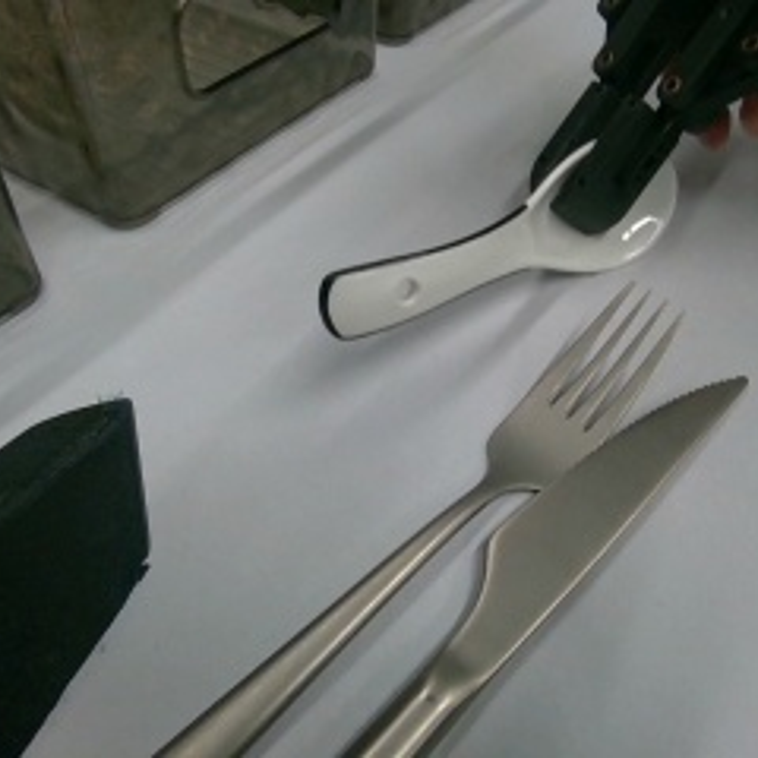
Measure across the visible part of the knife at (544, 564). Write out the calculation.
True size ≈ 2.0 cm
Edges: (502, 527), (571, 588)
Size in pixels = √((571 − 502)² + (588 − 527)²) = 92 px
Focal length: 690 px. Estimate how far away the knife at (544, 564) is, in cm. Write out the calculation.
Distance from the camera = focal length × true size / size in pixels = 690 × 2.0 / 92 = 15.0 cm
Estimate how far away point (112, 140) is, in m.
0.20
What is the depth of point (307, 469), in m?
0.17
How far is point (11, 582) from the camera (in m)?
0.06
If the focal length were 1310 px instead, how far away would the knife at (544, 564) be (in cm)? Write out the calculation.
Distance from the camera = focal length × true size / size in pixels = 1310 × 2.0 / 92 = 28.5 cm
